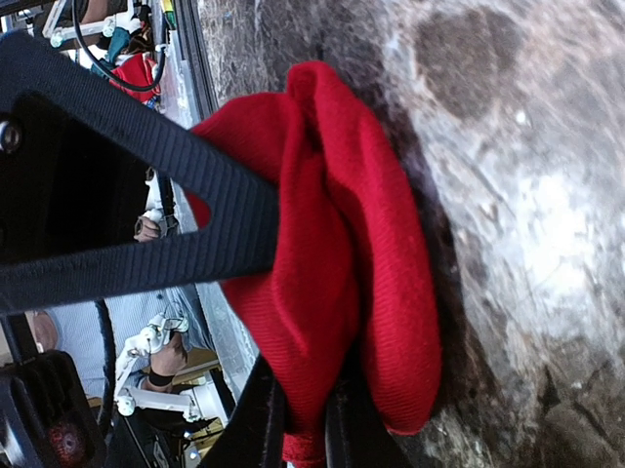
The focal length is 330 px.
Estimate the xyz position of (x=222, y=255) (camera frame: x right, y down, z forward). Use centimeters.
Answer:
(-1.5, 0.4, 6.0)

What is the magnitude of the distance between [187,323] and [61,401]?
2.761ft

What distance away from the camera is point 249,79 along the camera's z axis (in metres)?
0.11

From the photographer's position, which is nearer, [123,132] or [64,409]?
[123,132]

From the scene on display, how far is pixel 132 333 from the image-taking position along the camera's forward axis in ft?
2.73

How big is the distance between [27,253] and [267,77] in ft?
0.27

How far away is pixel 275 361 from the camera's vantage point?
0.06 metres

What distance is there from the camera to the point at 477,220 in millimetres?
42

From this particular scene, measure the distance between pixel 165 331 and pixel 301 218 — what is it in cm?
89.5

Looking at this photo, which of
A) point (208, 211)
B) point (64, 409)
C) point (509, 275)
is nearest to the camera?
point (509, 275)

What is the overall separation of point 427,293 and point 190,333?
93.2 centimetres

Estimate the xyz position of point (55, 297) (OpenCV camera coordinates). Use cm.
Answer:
(-5.0, 1.3, 5.4)

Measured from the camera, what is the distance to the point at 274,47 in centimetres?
8.4

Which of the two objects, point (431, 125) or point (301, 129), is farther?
point (301, 129)

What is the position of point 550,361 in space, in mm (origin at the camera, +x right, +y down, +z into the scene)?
(33, 17, 34)

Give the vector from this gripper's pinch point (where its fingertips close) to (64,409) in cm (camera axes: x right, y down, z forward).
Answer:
(-8.6, 3.3, 0.7)

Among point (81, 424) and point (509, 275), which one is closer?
point (509, 275)

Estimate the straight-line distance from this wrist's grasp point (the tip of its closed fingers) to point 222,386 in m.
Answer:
0.89

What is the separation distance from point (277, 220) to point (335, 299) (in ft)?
0.06

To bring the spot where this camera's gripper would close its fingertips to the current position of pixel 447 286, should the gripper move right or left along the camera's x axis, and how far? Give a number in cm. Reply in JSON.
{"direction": "right", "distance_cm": 2.2}

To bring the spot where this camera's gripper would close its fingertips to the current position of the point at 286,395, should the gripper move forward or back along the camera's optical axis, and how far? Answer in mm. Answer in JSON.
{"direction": "back", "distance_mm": 20}

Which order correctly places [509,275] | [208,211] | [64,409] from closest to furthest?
[509,275] < [208,211] < [64,409]

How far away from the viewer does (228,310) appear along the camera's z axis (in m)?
0.27

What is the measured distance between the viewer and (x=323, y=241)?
6.2 centimetres

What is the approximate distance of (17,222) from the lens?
0.06 metres

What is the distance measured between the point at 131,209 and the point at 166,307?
84.9 centimetres

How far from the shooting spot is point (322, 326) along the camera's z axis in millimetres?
61
